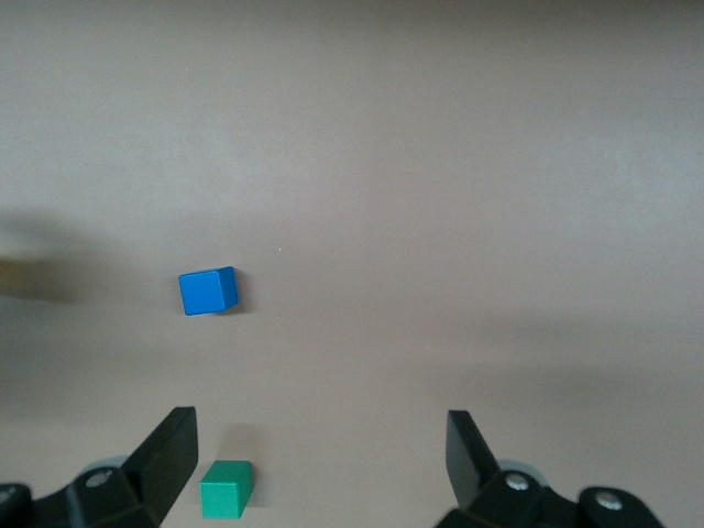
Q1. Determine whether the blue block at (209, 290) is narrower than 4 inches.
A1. Yes.

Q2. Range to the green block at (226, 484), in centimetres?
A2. Looks like 52.3 centimetres.

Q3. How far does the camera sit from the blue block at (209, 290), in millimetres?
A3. 494 millimetres or so.

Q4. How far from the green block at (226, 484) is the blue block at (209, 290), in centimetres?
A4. 24.4 centimetres

